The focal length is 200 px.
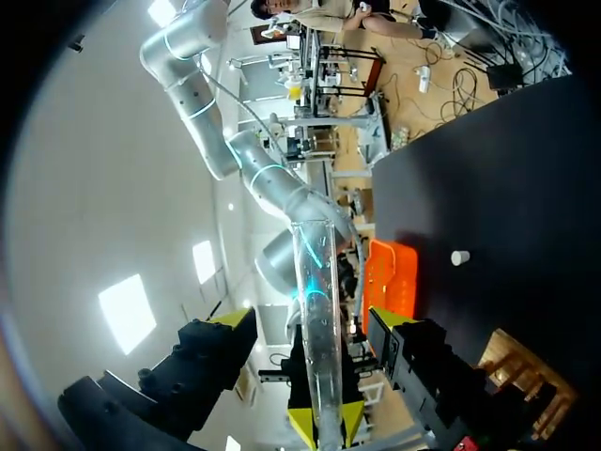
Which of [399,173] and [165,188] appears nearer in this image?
[399,173]

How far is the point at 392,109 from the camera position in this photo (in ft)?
5.145

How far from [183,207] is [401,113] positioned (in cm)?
290.9

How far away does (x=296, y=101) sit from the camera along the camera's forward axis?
4.611 meters

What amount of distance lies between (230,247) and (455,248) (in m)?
4.249

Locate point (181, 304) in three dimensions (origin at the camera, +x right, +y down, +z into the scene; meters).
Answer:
(-1.659, 0.894, 2.071)

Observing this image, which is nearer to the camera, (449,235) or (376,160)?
(449,235)

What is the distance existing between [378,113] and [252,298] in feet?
16.638

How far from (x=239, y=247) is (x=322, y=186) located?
3.426 m

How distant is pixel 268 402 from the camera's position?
3587 millimetres

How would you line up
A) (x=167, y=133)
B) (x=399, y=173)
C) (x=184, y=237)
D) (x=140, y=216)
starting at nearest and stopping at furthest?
(x=399, y=173), (x=140, y=216), (x=167, y=133), (x=184, y=237)

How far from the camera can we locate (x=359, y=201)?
7.275 feet

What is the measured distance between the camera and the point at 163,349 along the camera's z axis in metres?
1.466

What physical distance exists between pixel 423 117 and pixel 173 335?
3292 millimetres

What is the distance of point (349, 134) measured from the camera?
3.120m

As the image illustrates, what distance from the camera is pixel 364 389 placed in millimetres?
2247

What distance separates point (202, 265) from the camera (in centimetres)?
279.1

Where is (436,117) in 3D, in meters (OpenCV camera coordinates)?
(0.887, -0.832, 1.022)

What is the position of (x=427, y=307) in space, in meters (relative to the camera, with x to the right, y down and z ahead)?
(0.250, 0.154, 0.354)

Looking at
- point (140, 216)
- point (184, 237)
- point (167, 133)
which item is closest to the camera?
point (140, 216)

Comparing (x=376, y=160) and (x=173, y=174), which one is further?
(x=173, y=174)

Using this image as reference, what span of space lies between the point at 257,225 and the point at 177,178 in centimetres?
293.8

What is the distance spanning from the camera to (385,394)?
2150 millimetres
